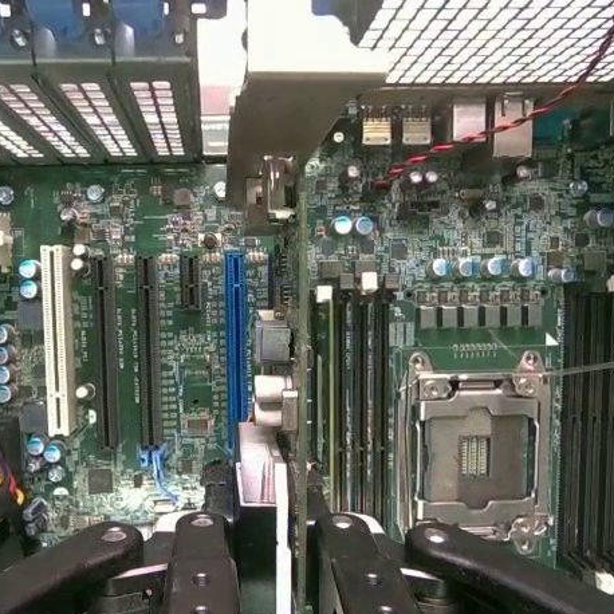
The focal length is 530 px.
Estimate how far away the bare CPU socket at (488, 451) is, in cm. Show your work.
Physical size ≈ 7.5 cm
Opposite edges: (399, 450), (549, 452)
Size in the image = √((549 - 399)² + (452 - 450)²) = 150 px
Depth = focal length × physical size / size in the image = 530 × 7.5 / 150 = 26.5 cm
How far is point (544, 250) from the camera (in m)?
0.25
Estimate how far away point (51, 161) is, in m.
0.23
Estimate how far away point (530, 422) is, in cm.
25.5
